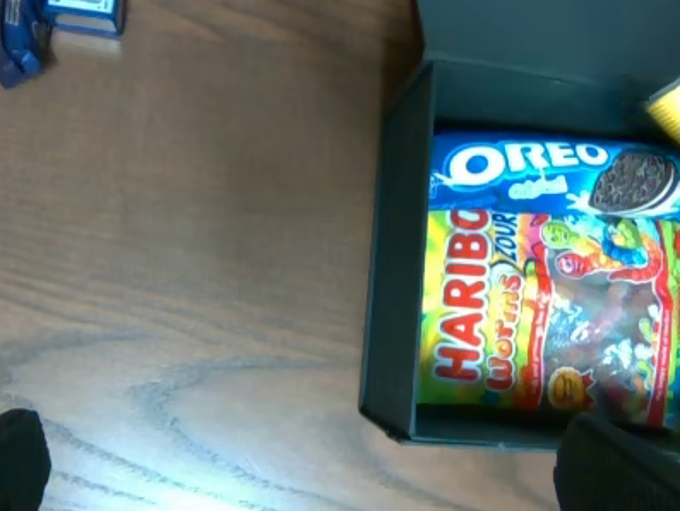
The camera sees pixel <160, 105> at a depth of 0.321 m.
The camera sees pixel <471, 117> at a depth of 0.318 m.
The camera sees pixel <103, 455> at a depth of 0.295 m.
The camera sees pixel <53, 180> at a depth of 0.304 m.
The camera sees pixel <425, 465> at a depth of 0.330 m.
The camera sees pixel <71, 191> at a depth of 0.305 m.
